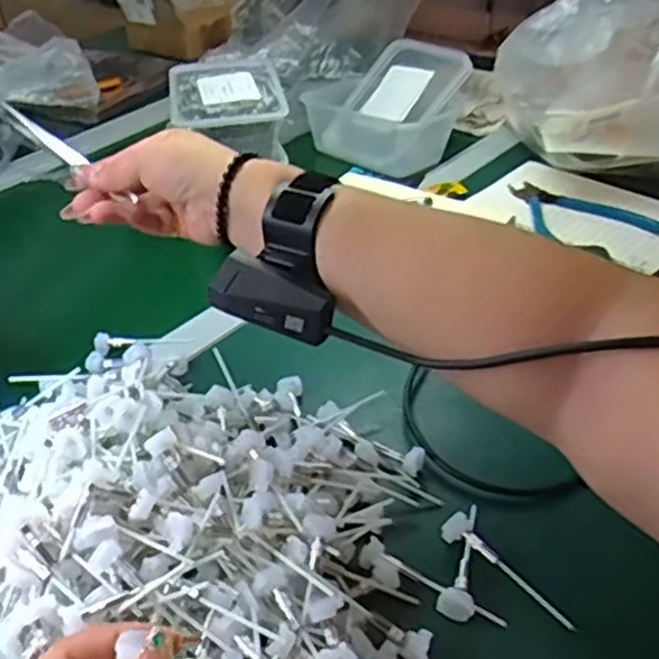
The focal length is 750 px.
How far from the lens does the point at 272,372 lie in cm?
59.1

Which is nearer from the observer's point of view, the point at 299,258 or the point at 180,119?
the point at 299,258

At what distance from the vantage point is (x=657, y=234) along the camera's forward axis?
73.5cm

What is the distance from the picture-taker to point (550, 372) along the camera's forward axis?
36.2 cm

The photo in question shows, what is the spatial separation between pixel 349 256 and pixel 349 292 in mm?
21

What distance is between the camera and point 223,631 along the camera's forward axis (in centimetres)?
37.2

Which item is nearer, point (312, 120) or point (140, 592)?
point (140, 592)

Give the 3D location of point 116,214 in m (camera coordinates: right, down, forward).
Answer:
(-0.145, -0.077, 0.496)

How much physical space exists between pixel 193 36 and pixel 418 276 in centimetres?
99.5

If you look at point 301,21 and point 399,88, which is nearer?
point 399,88

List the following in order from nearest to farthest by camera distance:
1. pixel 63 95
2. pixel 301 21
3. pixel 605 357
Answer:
1. pixel 605 357
2. pixel 63 95
3. pixel 301 21

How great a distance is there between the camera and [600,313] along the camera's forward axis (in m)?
0.381

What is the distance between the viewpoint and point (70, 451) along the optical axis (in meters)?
0.415

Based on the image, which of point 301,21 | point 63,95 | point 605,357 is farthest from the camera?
point 301,21

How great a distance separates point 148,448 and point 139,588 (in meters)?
0.090

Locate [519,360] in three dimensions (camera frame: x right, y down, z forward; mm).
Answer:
(91, 15, 371)

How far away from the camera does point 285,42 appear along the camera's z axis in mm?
1069

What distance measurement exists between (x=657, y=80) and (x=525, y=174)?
168mm

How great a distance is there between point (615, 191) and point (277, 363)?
0.436m

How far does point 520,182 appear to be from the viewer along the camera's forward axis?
0.831 m

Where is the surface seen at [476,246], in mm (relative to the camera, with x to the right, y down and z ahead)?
(78, -44, 410)

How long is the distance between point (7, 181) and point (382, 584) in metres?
0.743

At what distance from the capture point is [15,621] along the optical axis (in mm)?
370
